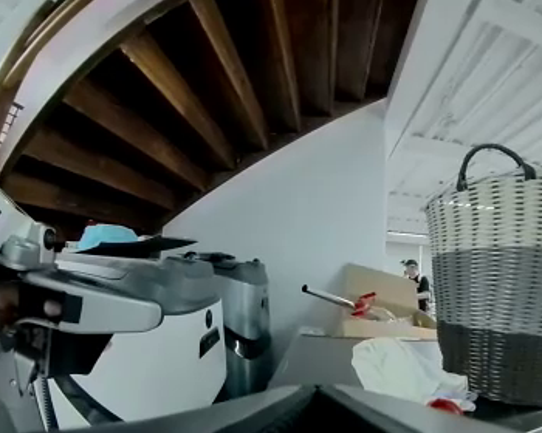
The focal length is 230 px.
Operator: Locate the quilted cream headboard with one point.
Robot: I can't find the quilted cream headboard in this picture.
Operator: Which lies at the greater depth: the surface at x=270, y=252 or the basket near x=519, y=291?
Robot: Farther: the surface at x=270, y=252
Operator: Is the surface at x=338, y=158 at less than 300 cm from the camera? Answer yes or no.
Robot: yes
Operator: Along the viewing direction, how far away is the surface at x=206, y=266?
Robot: Depth: 68.1 cm.
